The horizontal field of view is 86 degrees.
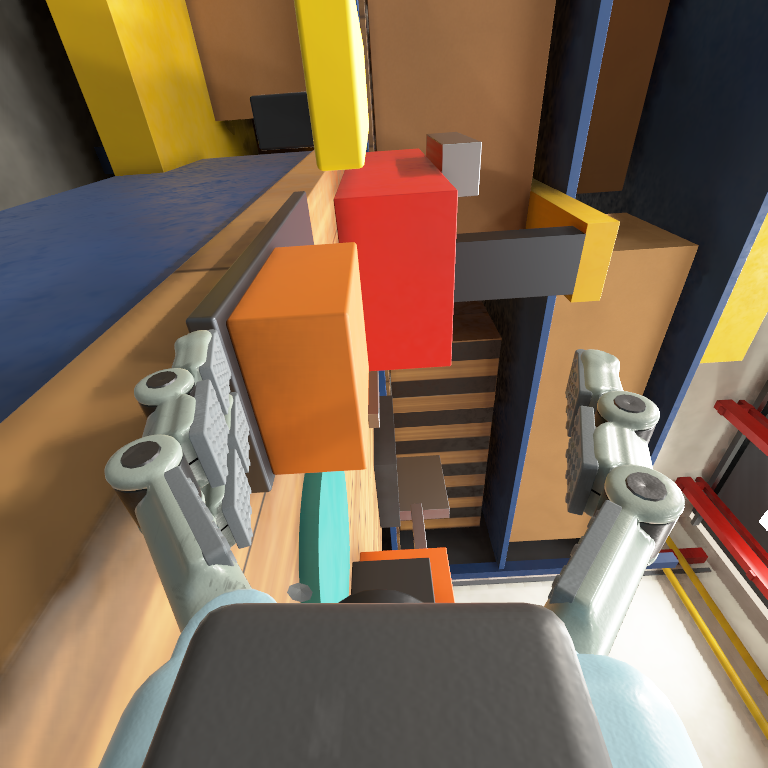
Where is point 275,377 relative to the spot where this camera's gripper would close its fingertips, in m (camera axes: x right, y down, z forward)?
(-0.052, 0.000, 0.033)

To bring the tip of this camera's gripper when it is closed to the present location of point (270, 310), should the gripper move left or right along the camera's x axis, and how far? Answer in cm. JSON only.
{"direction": "left", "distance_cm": 5.2}

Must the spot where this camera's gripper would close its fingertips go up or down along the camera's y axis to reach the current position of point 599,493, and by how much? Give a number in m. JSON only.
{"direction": "down", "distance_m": 0.029}

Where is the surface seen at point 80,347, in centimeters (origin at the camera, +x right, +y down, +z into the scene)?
(-21.9, -2.6, 29.5)

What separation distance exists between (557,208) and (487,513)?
2.584 meters

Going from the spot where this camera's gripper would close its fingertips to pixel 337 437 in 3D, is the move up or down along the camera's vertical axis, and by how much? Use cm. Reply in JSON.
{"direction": "down", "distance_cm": 2.8}

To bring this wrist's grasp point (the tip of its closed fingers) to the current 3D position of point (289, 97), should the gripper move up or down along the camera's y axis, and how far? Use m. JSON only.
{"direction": "up", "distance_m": 0.176}

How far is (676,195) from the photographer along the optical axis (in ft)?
6.911

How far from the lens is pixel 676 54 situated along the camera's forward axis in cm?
204.5

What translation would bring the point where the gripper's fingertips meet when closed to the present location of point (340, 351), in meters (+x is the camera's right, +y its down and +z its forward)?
(-0.023, -0.011, 0.026)

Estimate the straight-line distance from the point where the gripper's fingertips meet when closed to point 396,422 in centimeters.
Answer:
247.3

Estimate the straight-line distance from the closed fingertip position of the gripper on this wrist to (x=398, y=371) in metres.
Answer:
2.239

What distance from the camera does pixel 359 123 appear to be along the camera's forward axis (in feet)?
0.422

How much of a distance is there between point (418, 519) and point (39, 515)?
1.372m

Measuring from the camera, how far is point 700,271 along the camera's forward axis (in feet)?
6.492

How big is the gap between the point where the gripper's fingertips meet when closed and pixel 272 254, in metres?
0.131

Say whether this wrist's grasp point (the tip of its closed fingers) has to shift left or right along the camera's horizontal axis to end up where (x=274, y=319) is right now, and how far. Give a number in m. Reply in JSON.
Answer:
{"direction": "left", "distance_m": 0.049}

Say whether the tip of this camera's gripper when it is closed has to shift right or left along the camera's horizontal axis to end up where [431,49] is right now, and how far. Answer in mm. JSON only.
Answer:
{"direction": "right", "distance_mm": 162}

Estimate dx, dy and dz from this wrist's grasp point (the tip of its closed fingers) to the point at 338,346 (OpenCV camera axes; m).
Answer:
(-0.024, -0.013, 0.024)

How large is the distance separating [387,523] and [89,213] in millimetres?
1327
